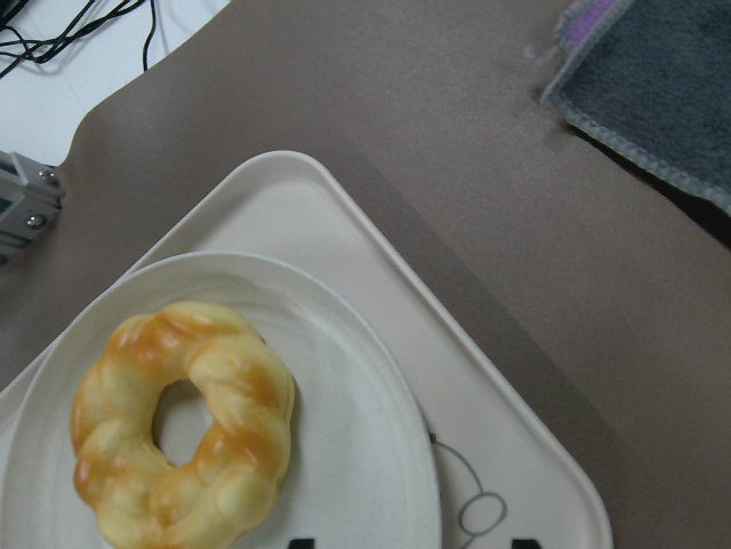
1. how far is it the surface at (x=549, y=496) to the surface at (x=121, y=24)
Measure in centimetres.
50.4 centimetres
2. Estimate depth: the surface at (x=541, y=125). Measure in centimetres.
21.9 centimetres
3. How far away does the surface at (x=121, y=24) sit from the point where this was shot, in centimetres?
47.2 centimetres
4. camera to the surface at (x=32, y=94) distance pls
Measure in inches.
19.5 inches
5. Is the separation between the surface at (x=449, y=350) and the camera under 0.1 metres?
Nope
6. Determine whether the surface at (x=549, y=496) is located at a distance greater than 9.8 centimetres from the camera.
Yep
